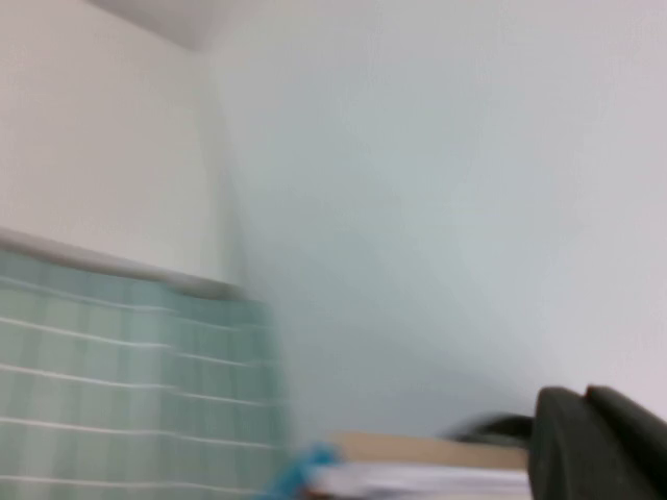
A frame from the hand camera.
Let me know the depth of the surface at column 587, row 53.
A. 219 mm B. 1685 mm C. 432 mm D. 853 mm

C.

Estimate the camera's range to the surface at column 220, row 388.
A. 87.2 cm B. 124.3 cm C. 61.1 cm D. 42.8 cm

C.

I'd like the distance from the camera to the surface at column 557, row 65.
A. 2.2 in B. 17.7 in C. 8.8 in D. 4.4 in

B.

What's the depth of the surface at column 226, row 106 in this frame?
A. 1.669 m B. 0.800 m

B.

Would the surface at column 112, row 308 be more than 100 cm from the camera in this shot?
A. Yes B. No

B.

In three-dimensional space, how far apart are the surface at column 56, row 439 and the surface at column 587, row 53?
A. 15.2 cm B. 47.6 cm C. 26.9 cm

B.

